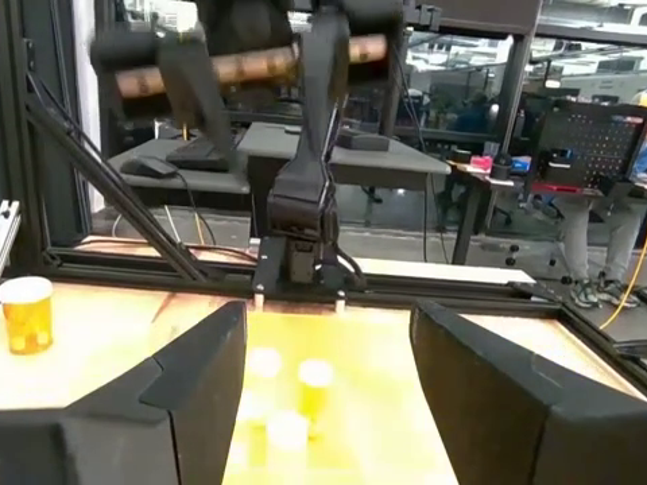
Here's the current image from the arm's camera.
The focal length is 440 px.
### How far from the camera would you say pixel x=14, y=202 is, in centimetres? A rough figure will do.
About 50 centimetres

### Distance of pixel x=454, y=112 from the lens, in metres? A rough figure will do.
About 3.51 metres

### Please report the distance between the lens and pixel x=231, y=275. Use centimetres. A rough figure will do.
About 59 centimetres

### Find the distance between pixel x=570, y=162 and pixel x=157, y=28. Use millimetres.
About 2311 millimetres

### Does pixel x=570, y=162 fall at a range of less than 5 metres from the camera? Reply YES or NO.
YES

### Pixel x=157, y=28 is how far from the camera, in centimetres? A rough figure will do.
About 23 centimetres

